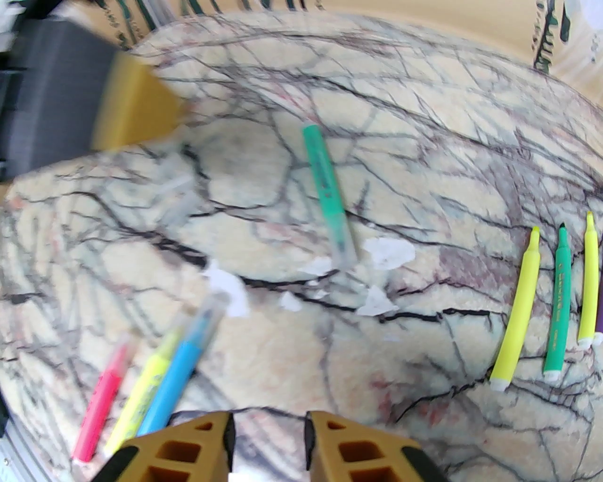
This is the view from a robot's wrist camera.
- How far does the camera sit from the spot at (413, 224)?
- 20.7 cm
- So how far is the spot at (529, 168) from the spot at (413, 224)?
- 14.0 cm
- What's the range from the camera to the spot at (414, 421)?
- 15.1 cm
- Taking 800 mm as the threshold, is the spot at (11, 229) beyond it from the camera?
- No
